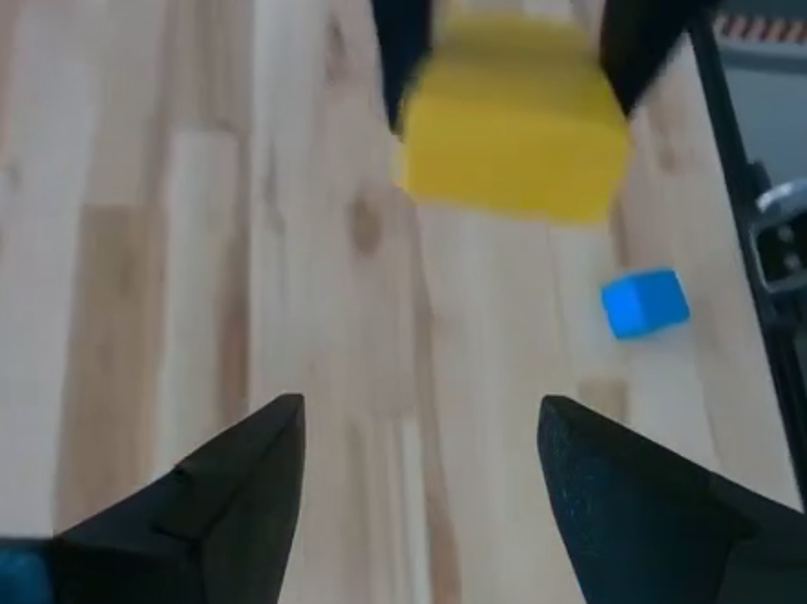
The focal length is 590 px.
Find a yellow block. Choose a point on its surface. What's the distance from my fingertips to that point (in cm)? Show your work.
Where the fingertips would meet: pixel (433, 426), depth ≈ 11.0 cm
Yellow block: pixel (513, 123), depth ≈ 7.8 cm
Ahead = object depth - fingertip depth = 7.8 - 11.0 = -3.2 cm
Right of the fingertips ≈ 0.8 cm
Down from the fingertips ≈ -4.5 cm
Distance = sqrt(ahead^2 + right^2 + down^2) = sqrt((-3.2)^2 + 0.8^2 + (-4.5)^2) = 5.6 cm
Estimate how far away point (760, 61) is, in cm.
173.3
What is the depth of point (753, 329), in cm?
37.4
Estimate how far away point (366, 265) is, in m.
0.335
